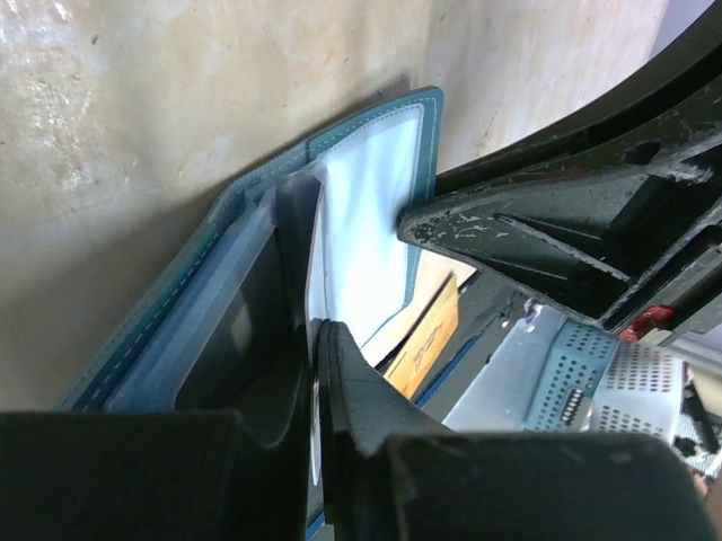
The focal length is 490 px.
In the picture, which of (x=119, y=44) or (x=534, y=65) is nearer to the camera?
(x=119, y=44)

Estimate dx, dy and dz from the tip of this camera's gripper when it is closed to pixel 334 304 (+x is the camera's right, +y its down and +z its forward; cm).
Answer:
(0.2, -0.7, 2.4)

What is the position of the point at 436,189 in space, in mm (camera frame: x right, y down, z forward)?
(28, -31, 187)

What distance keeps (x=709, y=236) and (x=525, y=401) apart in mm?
691

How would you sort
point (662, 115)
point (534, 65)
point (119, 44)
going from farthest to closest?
point (534, 65) → point (662, 115) → point (119, 44)

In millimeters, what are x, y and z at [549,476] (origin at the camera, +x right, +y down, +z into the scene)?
(12, 13, 33)

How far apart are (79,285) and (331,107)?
0.270ft

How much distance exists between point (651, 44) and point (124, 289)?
0.657 meters

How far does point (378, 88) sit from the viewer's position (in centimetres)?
15.5

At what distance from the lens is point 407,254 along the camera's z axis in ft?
0.675

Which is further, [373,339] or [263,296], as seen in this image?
[373,339]

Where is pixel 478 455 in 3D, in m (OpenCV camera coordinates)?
(0.008, 0.012, 0.033)

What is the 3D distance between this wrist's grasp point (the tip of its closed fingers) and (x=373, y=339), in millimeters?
76

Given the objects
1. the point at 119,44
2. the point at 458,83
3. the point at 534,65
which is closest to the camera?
the point at 119,44

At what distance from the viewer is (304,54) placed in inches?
4.81

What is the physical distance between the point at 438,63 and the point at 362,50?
51 millimetres

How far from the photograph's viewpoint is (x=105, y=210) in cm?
9.2

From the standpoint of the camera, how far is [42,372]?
0.092 m

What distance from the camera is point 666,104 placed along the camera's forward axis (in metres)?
0.155

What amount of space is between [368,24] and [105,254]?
97 millimetres

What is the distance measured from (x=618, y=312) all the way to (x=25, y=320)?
17.8 centimetres

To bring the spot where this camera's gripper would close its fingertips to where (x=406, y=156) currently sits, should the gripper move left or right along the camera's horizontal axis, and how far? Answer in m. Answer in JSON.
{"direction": "right", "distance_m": 0.027}

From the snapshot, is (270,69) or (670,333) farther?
(670,333)

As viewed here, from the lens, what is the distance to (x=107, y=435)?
0.032 meters

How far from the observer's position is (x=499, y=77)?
0.775 feet

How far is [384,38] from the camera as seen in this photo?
148 mm

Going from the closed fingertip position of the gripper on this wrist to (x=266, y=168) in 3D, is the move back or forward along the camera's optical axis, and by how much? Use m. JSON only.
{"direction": "back", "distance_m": 0.026}
